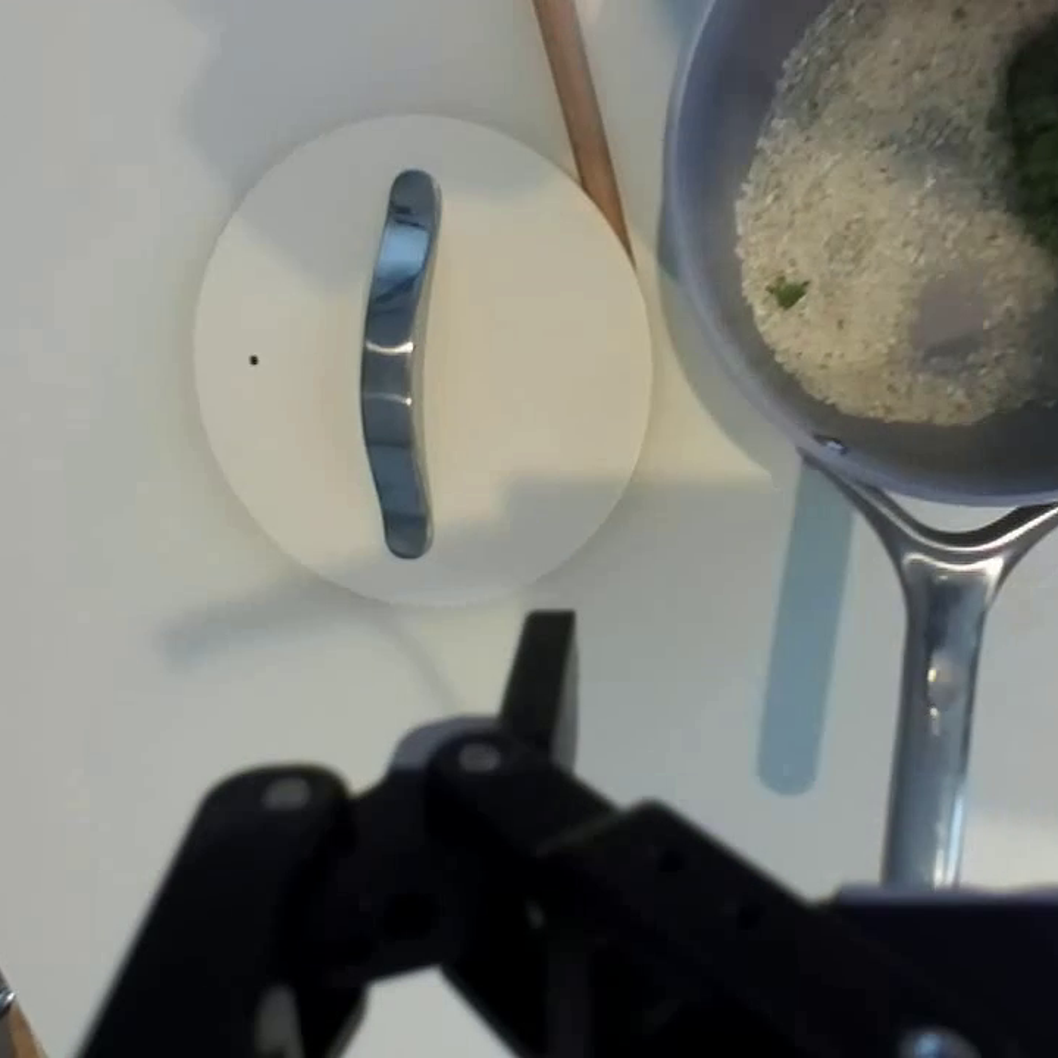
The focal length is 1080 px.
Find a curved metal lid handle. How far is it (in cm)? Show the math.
Position in the image: (409, 240)
Edges: (393, 552), (403, 172)
Size in the image = sqrt((403 - 393)^2 + (552 - 172)^2) = 380 px
Actual size ≈ 15.8 cm
Distance from the camera = focal length * actual size / size in the image = 1080 * 15.8 / 380 = 44.9 cm
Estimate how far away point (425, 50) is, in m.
0.43
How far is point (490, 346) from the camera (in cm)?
44.8
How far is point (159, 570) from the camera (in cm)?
49.7
